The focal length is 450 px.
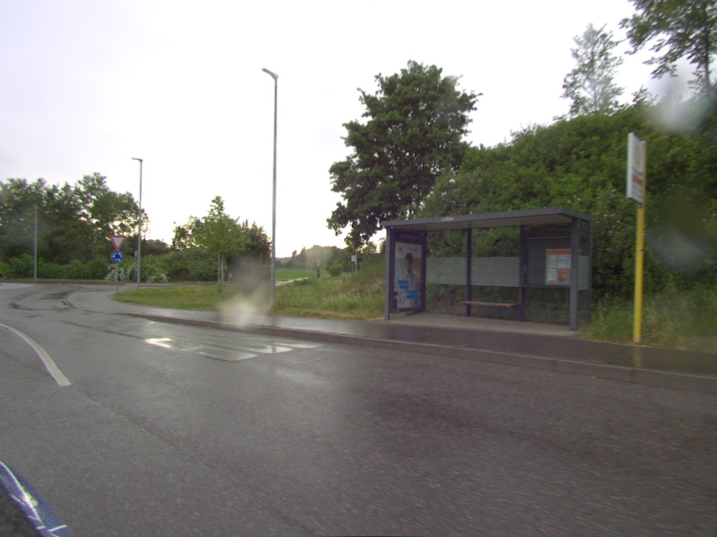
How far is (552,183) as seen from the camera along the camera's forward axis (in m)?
11.8

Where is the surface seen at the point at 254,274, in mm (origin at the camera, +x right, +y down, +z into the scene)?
(-13161, 691, 57633)

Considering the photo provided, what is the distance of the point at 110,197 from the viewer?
2230 inches

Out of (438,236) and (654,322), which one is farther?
(438,236)

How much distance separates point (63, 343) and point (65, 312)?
35.2ft

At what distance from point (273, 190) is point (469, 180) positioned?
666cm

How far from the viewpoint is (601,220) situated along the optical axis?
31.7ft

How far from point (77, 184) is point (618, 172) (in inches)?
2312

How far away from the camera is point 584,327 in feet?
29.8

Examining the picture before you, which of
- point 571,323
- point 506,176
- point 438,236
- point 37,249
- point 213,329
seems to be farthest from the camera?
point 37,249

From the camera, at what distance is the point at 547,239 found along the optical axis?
10135 millimetres

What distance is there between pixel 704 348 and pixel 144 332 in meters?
12.0

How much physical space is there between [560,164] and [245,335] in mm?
9776

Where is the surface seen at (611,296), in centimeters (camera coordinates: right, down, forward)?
(573, 61, 989)

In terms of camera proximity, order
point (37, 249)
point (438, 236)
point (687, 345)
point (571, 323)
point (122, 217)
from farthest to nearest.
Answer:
1. point (122, 217)
2. point (37, 249)
3. point (438, 236)
4. point (571, 323)
5. point (687, 345)

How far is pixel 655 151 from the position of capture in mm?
10917

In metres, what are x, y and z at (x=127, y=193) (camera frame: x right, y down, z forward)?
(-32.99, -10.41, 65.28)

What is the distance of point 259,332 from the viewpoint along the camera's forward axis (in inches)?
437

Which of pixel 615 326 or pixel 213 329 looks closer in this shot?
pixel 615 326

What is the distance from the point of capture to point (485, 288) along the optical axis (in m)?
11.7

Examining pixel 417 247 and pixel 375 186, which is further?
pixel 375 186

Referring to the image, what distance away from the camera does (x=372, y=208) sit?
2013cm

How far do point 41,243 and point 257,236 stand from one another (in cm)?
2334
